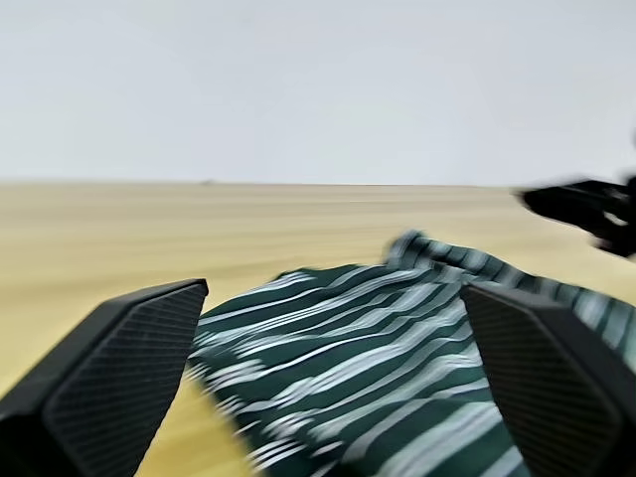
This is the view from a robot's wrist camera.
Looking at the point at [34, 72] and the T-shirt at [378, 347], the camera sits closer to the T-shirt at [378, 347].
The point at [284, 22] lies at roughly 540 mm from the camera.
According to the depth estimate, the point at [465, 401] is 184 mm from the camera.
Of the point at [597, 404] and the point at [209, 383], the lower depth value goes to the point at [597, 404].
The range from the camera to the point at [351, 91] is 632 mm.
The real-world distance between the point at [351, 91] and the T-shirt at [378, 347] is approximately 583 mm.
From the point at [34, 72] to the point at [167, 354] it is 662 mm.
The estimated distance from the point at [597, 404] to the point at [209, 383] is 188 mm.
